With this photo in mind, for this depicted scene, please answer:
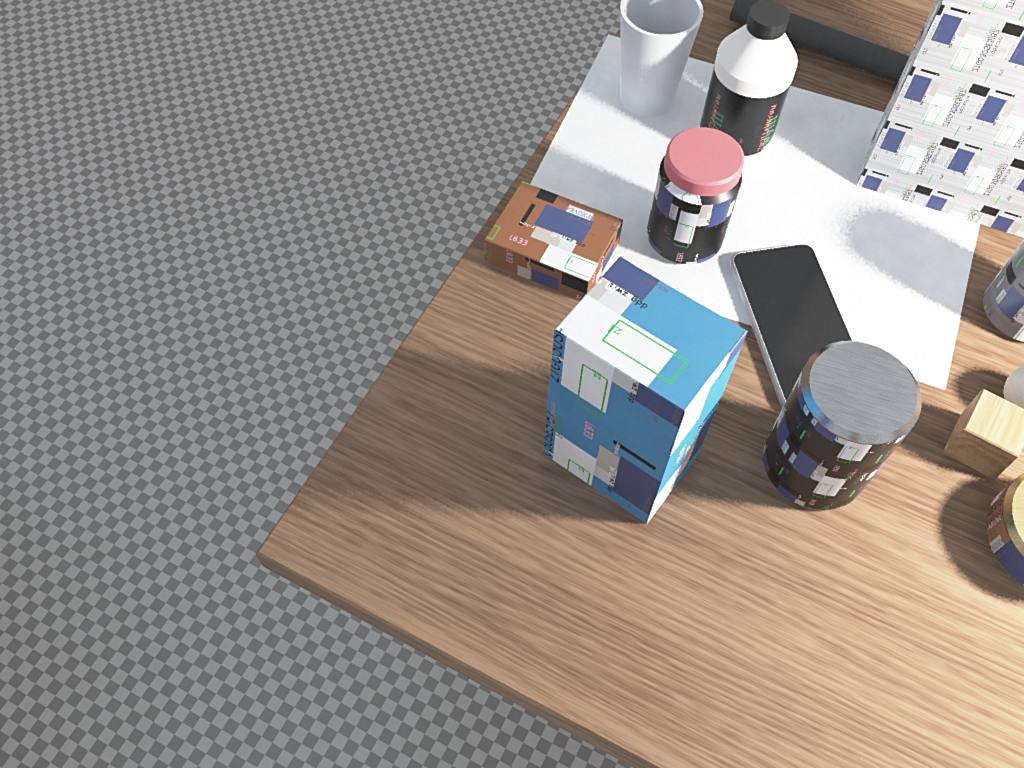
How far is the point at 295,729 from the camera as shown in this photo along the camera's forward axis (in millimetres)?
1252

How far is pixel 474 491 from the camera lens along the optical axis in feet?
2.246

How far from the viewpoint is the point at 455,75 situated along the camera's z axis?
1.852 metres

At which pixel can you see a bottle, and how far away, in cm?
[752,80], 75.6 cm

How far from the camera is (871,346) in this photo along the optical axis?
2.028ft

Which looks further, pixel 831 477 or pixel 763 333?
pixel 763 333

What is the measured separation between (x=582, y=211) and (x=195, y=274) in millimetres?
1018

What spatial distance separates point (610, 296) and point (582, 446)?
0.397 feet

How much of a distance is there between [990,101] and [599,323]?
37.8cm

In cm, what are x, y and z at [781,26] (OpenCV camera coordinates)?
(20.2, -26.8, 73.1)

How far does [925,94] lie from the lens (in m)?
0.732

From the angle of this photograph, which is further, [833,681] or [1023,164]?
[1023,164]

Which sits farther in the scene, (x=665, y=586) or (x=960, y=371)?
(x=960, y=371)

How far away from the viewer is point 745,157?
827mm

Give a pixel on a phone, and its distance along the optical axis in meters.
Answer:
[788,308], 0.756 meters

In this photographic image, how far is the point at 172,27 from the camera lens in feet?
6.265

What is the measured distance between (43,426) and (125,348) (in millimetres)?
169

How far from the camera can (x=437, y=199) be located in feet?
5.571

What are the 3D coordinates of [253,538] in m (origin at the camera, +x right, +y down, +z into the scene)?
(-0.366, 0.219, 1.381)
